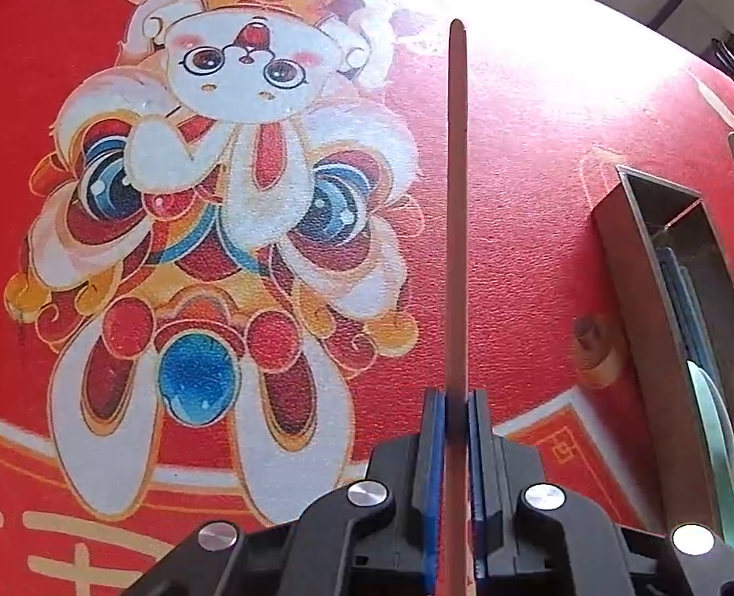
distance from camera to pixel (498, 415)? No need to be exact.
Its depth is about 22 cm.
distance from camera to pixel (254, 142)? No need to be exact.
Its depth is about 25 cm.
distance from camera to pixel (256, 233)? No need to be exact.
Its depth is about 22 cm.
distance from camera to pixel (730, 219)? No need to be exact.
Its depth is about 37 cm.
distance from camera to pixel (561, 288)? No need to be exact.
Its depth is about 26 cm.
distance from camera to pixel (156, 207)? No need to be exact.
Its depth is about 22 cm.
